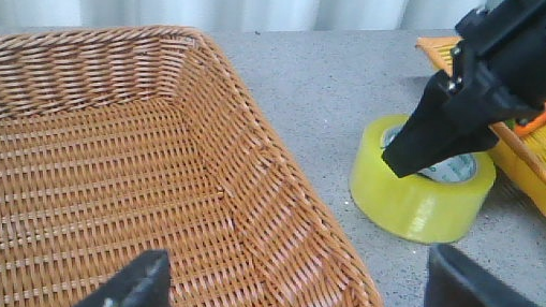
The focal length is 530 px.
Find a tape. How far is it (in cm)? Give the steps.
Position in the image: (432, 206)
Edges: (357, 154), (478, 211)
Apparent span = √((478 − 357)² + (211 − 154)²) = 134 px
Real span ≈ 10.3 cm
Depth = focal length × real span ÷ apparent span = 530 × 10.3 ÷ 134 = 40.7 cm
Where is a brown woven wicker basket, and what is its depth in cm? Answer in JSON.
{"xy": [106, 145], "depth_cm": 42.3}
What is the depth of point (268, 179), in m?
0.367
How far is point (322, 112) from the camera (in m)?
0.537
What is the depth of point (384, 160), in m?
0.383
